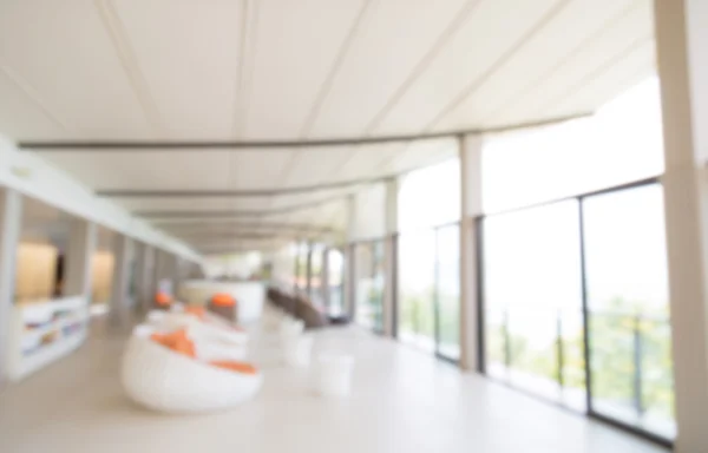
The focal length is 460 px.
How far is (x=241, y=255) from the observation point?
127 feet

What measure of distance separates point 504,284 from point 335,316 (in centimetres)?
610

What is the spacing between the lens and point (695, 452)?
3125 mm

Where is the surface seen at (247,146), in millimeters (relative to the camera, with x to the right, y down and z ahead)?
(-1506, -1123, 6520)

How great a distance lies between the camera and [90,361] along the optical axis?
696 centimetres

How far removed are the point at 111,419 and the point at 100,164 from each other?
14.8ft

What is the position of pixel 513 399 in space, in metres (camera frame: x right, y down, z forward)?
(1.79, 1.94, 5.19)

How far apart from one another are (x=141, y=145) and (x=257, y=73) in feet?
8.97

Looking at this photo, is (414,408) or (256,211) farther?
(256,211)

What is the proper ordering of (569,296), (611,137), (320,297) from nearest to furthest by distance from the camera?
(611,137) → (569,296) → (320,297)

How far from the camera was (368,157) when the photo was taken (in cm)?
808

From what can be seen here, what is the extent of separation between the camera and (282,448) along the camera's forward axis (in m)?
3.55

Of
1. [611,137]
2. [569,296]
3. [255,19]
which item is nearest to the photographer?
[255,19]

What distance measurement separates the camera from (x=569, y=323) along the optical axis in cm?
620

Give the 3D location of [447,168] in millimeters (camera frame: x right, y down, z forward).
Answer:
(1763, -1097, 8688)

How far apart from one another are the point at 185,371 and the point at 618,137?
513cm

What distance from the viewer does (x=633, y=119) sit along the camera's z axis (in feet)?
16.7

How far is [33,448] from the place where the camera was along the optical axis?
138 inches

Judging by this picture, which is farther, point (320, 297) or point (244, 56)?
point (320, 297)

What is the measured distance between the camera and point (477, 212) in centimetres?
697

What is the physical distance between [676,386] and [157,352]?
4170 mm

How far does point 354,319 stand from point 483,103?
28.6 feet

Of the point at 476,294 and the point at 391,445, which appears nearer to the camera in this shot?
the point at 391,445
